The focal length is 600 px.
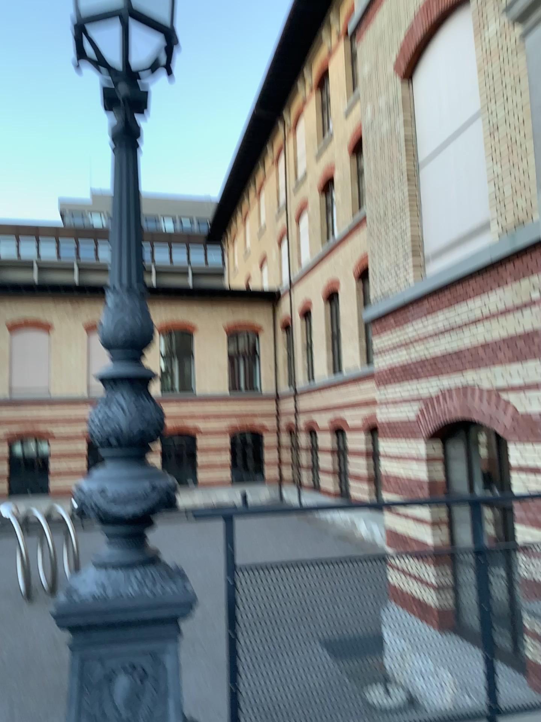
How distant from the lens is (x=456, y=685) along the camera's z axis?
95.7 inches

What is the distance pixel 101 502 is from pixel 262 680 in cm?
91

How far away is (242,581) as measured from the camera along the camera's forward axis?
7.63 ft

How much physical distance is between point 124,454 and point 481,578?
1583 mm

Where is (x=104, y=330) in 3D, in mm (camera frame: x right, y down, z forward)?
(-652, -92, 2361)

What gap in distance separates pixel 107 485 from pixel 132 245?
93 centimetres

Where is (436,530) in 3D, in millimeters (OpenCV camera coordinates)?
(715, 756, 2553)

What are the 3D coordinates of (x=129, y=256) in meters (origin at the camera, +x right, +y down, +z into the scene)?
(-0.55, -0.38, 2.36)

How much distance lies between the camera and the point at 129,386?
2.27m

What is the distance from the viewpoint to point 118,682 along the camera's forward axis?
2002mm

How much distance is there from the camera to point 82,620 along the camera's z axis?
1990 millimetres

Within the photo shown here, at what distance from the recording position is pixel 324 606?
7.82 ft

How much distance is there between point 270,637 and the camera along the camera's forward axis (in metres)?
2.31

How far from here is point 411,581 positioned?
2510mm

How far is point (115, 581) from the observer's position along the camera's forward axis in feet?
6.80

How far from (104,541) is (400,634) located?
4.14ft
